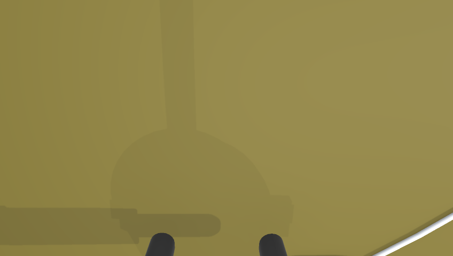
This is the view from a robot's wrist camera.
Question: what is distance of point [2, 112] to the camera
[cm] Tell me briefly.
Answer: Point [2, 112] sits about 16.3 cm away.

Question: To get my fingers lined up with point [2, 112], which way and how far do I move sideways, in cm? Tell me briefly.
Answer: Maybe 12.0 cm left.

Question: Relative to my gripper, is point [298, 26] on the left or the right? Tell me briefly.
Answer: From what I can see, right.

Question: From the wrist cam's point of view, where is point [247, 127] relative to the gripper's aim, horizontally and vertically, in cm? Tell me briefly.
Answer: 1.7 cm right and 6.4 cm up, then it's aligned.

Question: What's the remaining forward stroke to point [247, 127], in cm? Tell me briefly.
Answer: Around 1.8 cm forward.

